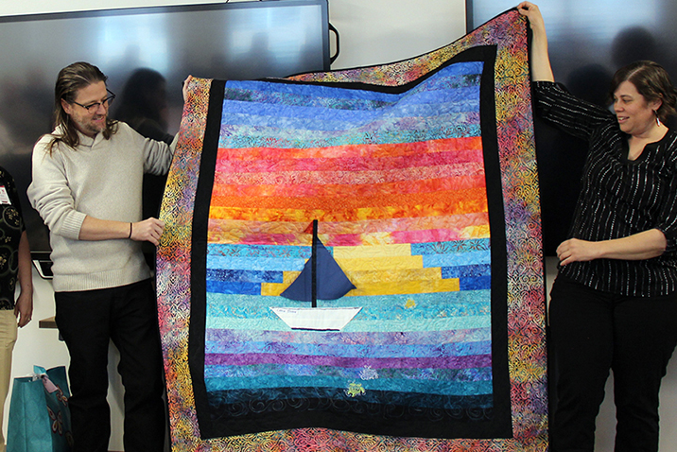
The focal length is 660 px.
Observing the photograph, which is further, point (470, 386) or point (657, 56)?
point (657, 56)

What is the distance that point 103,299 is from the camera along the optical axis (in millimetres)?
2180

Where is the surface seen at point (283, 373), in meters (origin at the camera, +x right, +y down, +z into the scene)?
(-0.17, 0.45, 2.02)

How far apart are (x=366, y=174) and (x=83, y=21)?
1.35m

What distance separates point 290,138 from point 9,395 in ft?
5.87

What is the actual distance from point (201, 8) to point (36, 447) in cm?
176

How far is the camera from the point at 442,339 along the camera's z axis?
2009 mm

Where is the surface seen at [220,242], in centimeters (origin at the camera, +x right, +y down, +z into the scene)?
(-38, 5, 211)

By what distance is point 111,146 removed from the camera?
225 cm

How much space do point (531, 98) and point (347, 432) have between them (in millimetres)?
1195

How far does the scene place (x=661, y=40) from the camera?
2.41m

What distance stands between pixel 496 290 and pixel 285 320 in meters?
0.65

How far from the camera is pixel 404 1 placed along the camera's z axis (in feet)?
8.45

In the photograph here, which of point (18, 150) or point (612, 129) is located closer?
point (612, 129)

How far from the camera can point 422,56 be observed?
7.48ft

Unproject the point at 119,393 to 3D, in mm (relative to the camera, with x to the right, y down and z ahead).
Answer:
(-908, 696, 2684)

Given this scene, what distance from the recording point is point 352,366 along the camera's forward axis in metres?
2.00

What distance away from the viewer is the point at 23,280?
2.37 metres

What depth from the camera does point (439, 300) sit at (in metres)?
2.03

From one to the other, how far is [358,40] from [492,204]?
3.05 feet

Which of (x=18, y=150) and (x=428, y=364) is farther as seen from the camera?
(x=18, y=150)
